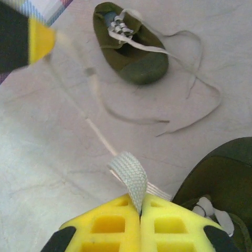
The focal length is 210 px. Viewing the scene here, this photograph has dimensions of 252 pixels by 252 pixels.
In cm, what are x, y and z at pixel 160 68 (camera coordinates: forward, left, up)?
(33.9, -5.7, 9.5)

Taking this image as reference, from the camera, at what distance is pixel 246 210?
0.606ft

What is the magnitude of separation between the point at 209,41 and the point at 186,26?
0.234 feet

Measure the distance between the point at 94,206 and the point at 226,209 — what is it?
18.8 centimetres

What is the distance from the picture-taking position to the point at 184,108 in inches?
12.49

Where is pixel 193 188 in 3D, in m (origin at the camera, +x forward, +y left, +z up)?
(0.227, -0.075, -0.070)

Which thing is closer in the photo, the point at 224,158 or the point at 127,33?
the point at 224,158

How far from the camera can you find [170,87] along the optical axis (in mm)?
348

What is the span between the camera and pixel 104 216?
0.235 feet

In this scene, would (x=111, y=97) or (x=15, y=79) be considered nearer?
(x=111, y=97)

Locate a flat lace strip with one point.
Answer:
(130, 175)

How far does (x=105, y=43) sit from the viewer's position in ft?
1.35

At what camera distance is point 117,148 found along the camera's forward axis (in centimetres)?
33.7

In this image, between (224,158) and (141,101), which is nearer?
(224,158)

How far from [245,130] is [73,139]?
285 millimetres

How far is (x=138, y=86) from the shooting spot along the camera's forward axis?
380 mm

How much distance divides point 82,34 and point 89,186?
41.2 centimetres

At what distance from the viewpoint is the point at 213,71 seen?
0.33 meters
